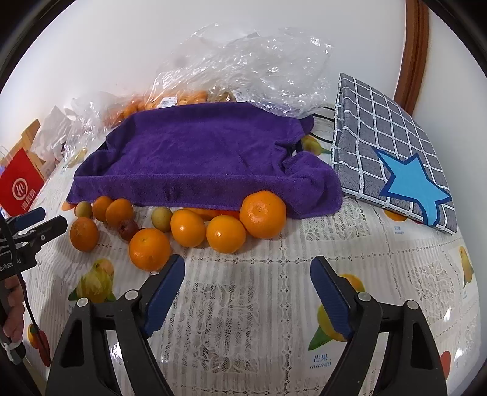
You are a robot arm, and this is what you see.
Any idea how wide the biggest orange near (262, 210) is? Round it. Tell me briefly.
Roughly 0.04 metres.

Report the depth value at the biggest orange near (262, 210). Round it. Tell me briefly.
0.16 metres or so.

Length of the straight line joining the purple towel near (207, 156) and the blue star near (408, 183)? Round it. Tell me briefly.
Estimated: 0.29 metres.

